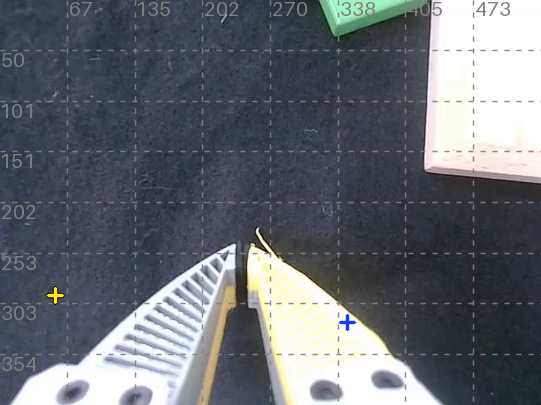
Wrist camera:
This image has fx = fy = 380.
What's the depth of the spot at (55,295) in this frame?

13.7 cm.

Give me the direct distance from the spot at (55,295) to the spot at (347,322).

10.4 cm.

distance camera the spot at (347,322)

9.1 cm.

